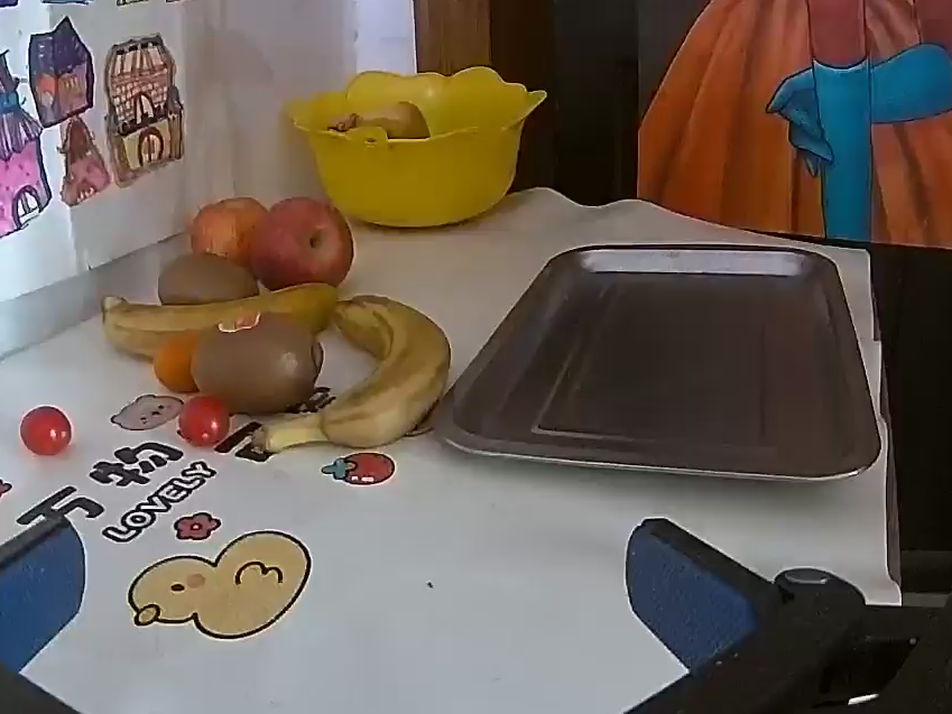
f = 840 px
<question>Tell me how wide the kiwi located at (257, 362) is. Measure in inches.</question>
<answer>~1.8 in</answer>
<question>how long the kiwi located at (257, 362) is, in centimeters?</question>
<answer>~6.6 cm</answer>
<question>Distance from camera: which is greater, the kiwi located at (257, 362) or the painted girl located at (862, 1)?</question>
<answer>the painted girl</answer>
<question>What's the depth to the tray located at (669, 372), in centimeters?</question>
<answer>~43.8 cm</answer>
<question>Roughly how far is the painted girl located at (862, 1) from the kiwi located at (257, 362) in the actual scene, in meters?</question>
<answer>~0.866 m</answer>
